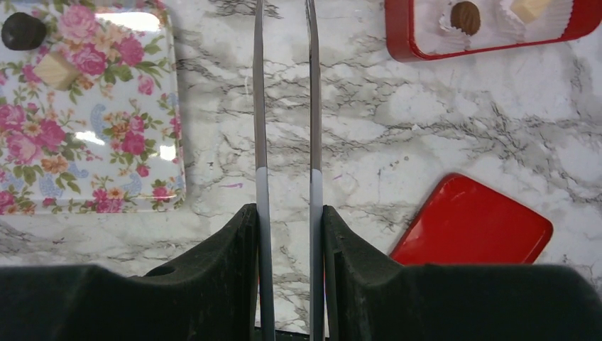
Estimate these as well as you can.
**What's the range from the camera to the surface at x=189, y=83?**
31.4 centimetres.

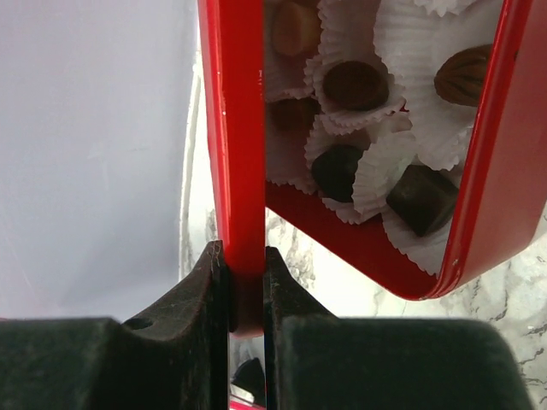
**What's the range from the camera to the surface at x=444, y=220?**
17.7 centimetres.

